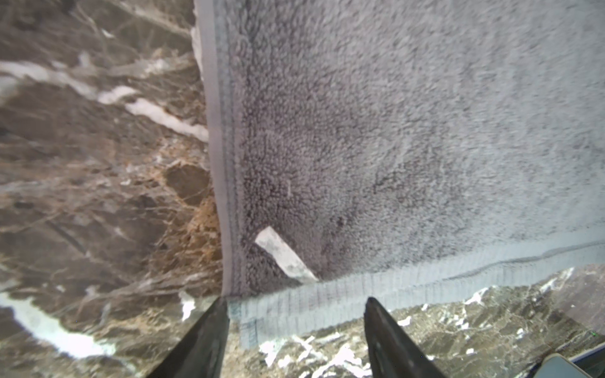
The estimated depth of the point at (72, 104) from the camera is 7.1 cm.
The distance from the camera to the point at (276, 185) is 9.5 cm.
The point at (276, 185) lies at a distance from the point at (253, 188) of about 1.0 cm.
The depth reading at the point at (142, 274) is 9.3 cm.
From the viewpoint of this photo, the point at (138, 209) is 8.5 cm away.
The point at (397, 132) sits 9.6 cm from the camera.
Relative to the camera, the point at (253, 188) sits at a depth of 9.3 cm.
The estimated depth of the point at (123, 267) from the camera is 9.0 cm.
